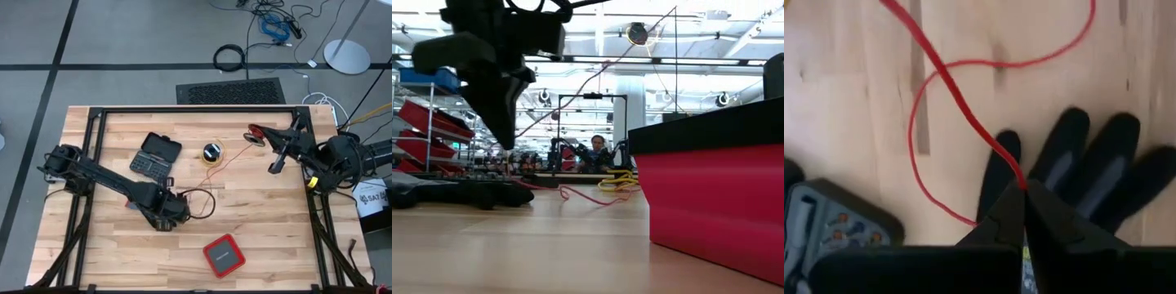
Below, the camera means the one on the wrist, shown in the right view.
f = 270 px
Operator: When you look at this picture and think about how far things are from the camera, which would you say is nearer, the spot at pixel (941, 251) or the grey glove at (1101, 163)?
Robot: spot at pixel (941, 251)
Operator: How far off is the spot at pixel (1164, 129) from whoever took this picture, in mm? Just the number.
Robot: 137
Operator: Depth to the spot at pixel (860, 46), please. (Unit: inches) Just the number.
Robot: 7.3
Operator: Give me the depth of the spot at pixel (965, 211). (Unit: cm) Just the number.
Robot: 17.9
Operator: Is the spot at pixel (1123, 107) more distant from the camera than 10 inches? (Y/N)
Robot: N.
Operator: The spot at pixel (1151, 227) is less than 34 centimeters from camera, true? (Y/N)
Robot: Y.
